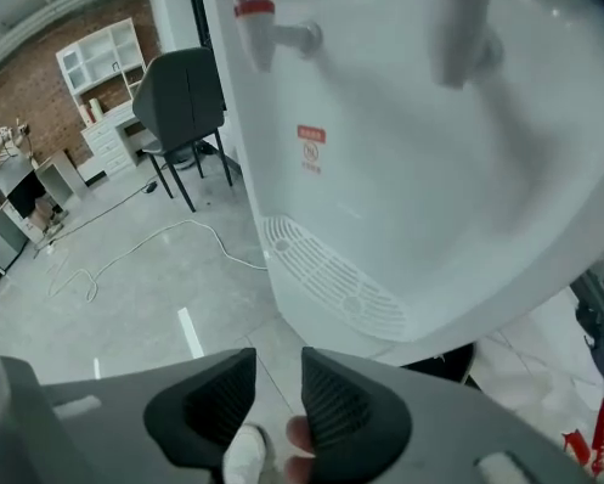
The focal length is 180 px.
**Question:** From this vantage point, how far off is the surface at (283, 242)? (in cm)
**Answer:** Roughly 23 centimetres from the viewpoint.

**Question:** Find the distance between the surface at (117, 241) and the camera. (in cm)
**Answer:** Somewhere near 87 centimetres.

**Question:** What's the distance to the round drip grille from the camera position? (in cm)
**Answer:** 20 centimetres from the camera.

